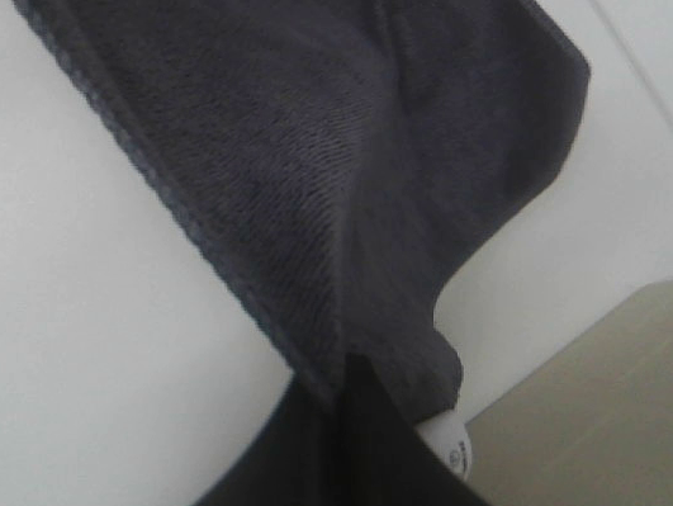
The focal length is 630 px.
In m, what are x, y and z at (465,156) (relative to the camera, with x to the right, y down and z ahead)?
(0.063, -0.047, 0.307)

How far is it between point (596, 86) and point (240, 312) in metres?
0.225

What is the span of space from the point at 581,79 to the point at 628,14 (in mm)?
63

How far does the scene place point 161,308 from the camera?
0.885ft

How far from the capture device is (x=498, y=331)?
31.5 cm

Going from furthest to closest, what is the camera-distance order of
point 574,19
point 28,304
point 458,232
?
point 574,19 → point 458,232 → point 28,304

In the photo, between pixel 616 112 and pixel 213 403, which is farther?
pixel 616 112

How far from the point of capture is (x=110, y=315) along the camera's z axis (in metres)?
0.263

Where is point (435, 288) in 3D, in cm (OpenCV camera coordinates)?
(4.6, 1.6, 29.5)

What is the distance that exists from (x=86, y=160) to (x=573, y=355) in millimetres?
234

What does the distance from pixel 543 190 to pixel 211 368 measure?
18.4 centimetres

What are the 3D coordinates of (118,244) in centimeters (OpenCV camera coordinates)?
(-9.1, -0.4, 26.5)

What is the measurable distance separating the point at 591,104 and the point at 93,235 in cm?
26.0

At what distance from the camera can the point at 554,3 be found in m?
0.340

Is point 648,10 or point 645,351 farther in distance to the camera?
point 648,10

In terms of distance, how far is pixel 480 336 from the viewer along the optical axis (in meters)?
0.312

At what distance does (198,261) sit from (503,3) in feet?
0.647

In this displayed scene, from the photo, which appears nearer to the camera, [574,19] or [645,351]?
[645,351]

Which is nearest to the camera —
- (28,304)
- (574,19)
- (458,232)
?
(28,304)

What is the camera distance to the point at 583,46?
1.123ft

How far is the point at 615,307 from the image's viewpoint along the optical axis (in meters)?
0.330

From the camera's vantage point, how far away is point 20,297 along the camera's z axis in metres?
0.253

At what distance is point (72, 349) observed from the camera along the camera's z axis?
25.8 cm
